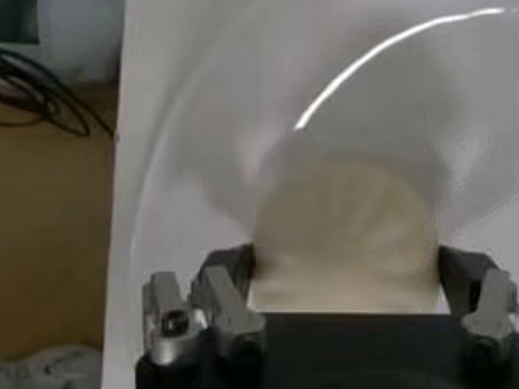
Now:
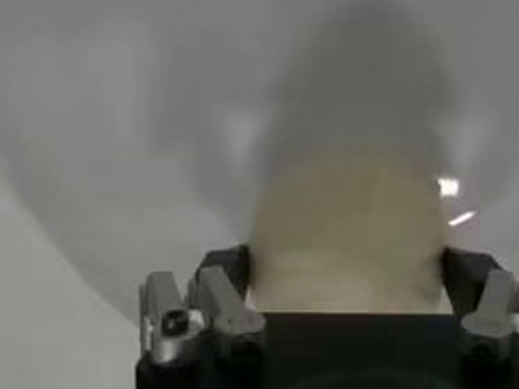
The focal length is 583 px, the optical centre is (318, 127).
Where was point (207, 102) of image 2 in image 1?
hidden
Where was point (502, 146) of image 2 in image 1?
out of view
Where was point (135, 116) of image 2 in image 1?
hidden
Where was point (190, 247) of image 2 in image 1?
out of view
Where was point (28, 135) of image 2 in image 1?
out of view
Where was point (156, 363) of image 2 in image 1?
on the gripper
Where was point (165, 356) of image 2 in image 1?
on the gripper
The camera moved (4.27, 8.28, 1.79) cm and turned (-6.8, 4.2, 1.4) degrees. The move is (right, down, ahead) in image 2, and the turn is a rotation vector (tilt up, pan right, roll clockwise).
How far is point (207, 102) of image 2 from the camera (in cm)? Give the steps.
Same point in image 1: hidden, so can't triangulate
Depth ≈ 24.8 cm
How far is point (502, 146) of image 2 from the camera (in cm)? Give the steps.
Same point in image 1: out of view, so can't triangulate
Depth ≈ 24.8 cm
